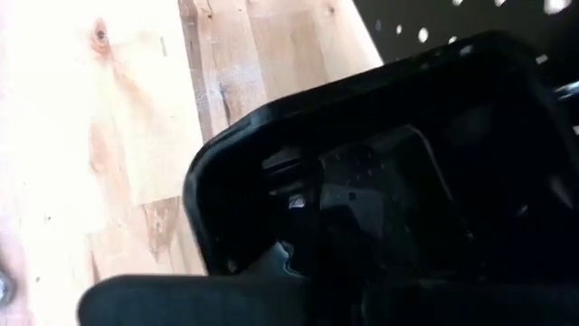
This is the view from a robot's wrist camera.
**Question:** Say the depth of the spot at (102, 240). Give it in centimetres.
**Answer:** 15.9 cm

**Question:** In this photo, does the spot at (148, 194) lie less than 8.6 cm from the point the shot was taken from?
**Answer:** nope

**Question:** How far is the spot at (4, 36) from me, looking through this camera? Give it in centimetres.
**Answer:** 17.6 cm

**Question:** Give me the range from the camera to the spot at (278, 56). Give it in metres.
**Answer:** 0.190 m

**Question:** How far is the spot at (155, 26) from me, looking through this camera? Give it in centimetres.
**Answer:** 18.6 cm

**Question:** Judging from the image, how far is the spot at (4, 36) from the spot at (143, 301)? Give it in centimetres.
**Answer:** 23.1 cm

